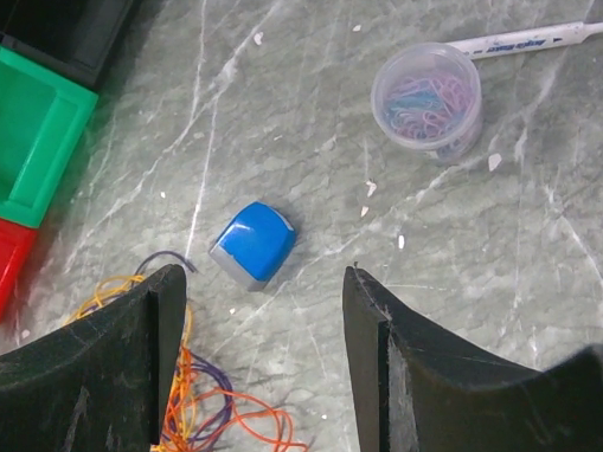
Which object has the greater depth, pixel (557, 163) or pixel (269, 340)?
Pixel (269, 340) is more distant.
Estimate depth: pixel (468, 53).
327mm from the camera.
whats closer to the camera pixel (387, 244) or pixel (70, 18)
Pixel (387, 244) is the nearer one.
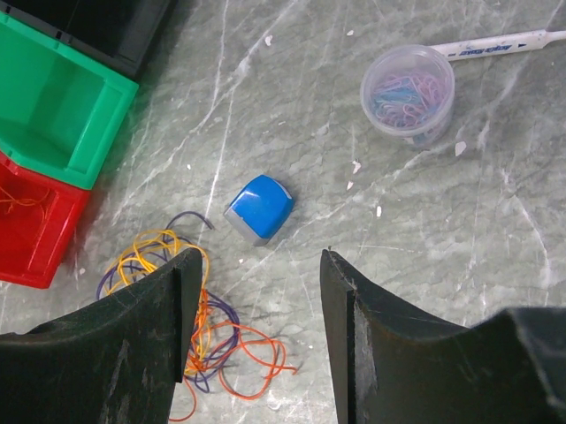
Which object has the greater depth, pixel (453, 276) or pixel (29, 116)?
Pixel (29, 116) is more distant.
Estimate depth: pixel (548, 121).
267mm from the camera.
